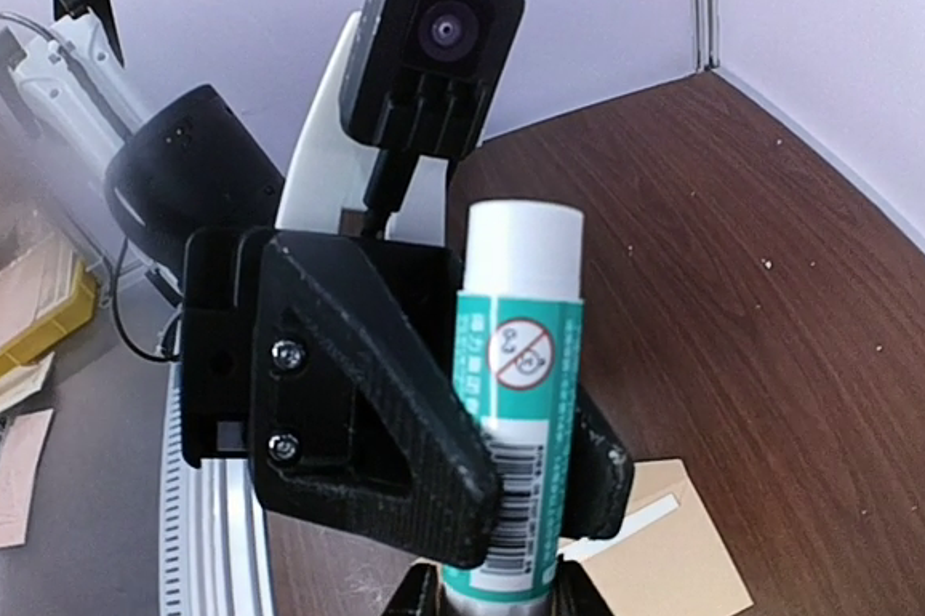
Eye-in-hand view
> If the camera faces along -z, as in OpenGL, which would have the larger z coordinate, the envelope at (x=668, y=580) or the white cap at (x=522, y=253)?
The white cap.
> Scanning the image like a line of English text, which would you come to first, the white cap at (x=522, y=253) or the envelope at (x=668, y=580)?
The white cap.
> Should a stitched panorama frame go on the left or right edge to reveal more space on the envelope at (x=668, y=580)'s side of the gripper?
Right.
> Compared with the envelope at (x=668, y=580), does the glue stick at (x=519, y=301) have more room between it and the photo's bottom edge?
Yes.
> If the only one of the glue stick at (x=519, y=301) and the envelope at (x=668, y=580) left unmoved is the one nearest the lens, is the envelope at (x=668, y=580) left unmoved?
No.
